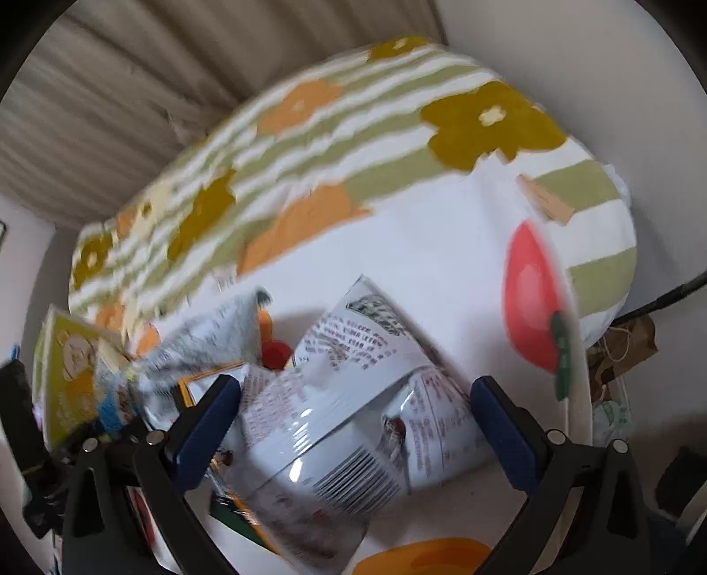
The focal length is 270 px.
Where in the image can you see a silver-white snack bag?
(354, 425)

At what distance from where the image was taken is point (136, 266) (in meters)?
0.705

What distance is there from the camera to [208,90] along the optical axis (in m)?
0.697

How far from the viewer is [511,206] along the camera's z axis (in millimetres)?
117

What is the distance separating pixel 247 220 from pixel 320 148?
0.702 ft

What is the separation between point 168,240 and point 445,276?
0.790m

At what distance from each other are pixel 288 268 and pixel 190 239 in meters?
0.555

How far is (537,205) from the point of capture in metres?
0.285

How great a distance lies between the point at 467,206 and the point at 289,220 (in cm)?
37.7

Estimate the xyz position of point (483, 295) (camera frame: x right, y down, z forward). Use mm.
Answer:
(66, -2, 126)

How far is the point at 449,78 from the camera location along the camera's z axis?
42.0 centimetres

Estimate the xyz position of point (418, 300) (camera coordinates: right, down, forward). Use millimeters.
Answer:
(34, 0, 140)

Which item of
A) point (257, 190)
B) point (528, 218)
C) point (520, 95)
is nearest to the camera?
point (528, 218)

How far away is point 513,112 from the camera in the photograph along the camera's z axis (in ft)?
1.070

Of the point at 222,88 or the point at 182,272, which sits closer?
the point at 182,272

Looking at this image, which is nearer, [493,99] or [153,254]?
[493,99]

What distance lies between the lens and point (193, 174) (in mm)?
721

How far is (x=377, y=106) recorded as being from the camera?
479mm
